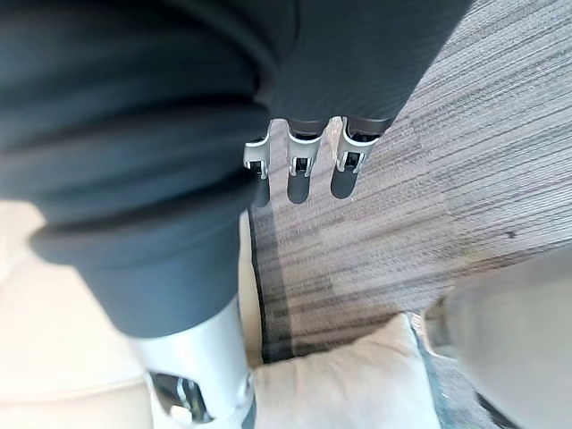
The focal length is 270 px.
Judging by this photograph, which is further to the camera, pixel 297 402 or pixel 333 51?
pixel 297 402

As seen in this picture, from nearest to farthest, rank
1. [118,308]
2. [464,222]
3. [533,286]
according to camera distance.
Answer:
1. [118,308]
2. [533,286]
3. [464,222]

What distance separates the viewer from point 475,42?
1.502 ft

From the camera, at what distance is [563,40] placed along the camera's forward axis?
0.389 m

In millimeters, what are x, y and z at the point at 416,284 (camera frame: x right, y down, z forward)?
(223, 95, 443)

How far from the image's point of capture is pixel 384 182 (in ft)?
1.638

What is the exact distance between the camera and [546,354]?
16.6cm

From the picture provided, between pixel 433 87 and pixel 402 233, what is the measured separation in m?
0.268

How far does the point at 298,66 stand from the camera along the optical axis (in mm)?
65

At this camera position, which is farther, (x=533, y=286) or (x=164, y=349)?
(x=533, y=286)

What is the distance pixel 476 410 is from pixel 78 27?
21.25 inches

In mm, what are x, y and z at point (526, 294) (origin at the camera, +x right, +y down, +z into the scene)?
(170, 47, 186)

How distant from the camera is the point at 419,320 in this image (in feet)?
1.420

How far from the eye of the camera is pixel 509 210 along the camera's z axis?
39.3 cm

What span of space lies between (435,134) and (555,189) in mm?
182

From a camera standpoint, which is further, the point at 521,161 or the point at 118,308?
the point at 521,161

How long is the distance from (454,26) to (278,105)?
4.7 centimetres

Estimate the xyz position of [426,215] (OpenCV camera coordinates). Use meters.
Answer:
(0.244, -0.017, 0.451)

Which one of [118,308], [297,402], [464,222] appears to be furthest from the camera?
[464,222]

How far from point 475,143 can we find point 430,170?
0.238ft

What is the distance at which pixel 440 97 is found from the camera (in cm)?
47.2

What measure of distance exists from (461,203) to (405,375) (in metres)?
0.274

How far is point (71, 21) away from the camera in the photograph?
0.033m
